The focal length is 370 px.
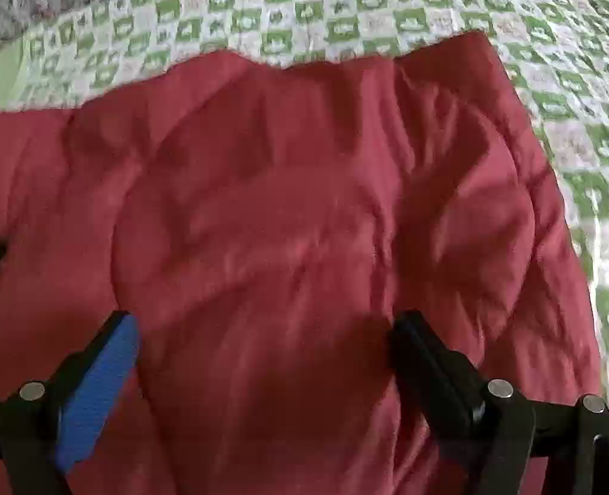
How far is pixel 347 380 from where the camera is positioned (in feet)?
0.35

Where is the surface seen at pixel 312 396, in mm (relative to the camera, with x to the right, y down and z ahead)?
(3, 45, 105)

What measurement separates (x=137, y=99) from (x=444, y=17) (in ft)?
1.15

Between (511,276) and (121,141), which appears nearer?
(511,276)

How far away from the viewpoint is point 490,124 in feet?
0.48

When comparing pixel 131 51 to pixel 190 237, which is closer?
pixel 190 237

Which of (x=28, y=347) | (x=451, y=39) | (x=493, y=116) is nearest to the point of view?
(x=28, y=347)

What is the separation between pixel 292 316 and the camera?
0.379 ft

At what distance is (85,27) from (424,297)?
0.61 m

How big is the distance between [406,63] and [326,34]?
9.73 inches

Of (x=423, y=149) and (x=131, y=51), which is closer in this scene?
(x=423, y=149)

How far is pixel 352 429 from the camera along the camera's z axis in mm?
100

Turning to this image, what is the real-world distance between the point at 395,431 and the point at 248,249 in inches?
3.05

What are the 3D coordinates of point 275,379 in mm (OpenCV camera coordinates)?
(-8, 40, 107)

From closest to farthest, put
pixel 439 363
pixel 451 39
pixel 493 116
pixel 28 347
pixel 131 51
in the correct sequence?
pixel 439 363 → pixel 28 347 → pixel 493 116 → pixel 451 39 → pixel 131 51

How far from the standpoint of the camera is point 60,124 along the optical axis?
21.7 cm

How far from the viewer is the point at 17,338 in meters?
0.12

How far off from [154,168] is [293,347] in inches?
4.12

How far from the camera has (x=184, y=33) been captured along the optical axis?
0.41 m

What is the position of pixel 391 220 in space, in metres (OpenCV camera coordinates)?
(0.032, -0.009, 0.131)

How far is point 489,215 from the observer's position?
127mm

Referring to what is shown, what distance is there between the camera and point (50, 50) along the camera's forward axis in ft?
1.49

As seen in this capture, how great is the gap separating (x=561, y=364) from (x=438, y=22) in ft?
1.24
